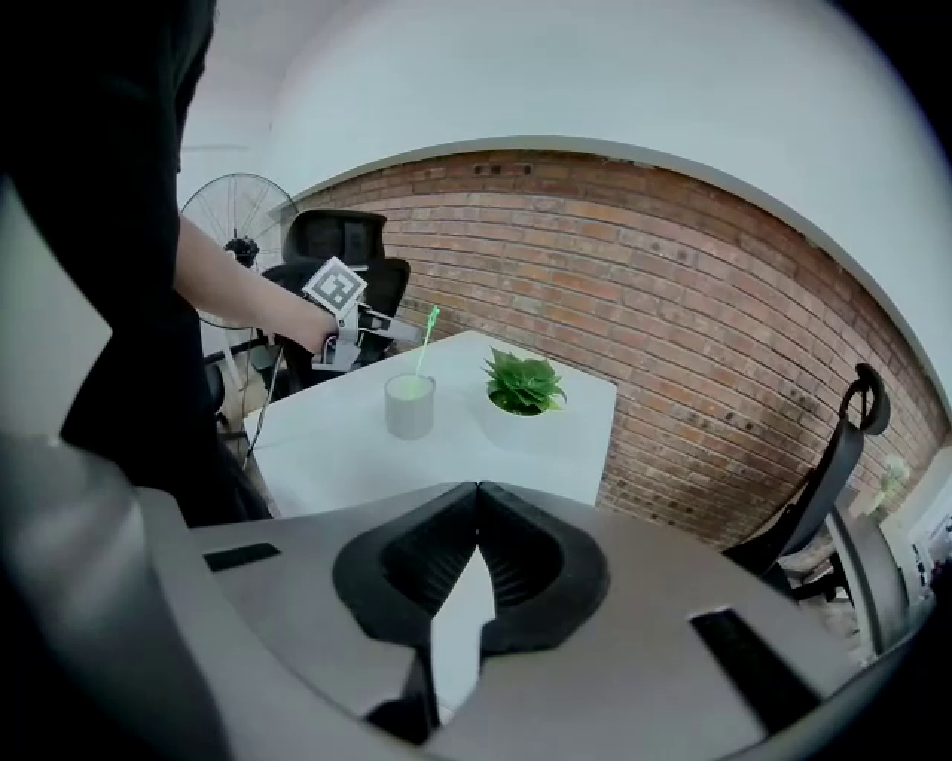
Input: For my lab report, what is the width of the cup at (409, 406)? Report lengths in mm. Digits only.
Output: 80
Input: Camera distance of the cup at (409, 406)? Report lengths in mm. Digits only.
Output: 352
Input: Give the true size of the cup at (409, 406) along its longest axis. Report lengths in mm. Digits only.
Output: 116
